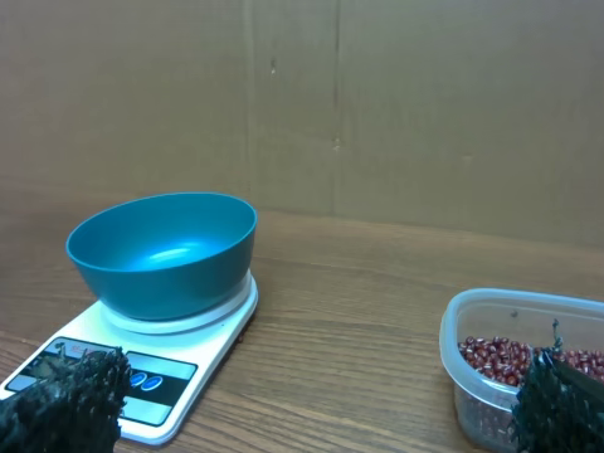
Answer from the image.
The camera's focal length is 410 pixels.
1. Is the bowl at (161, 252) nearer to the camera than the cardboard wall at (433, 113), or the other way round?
bowl
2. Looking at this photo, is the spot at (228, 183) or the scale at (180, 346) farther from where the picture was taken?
spot at (228, 183)
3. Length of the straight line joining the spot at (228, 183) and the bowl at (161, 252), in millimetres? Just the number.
268
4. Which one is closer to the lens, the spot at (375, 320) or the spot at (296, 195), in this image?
spot at (375, 320)
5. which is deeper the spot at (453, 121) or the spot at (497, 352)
spot at (453, 121)
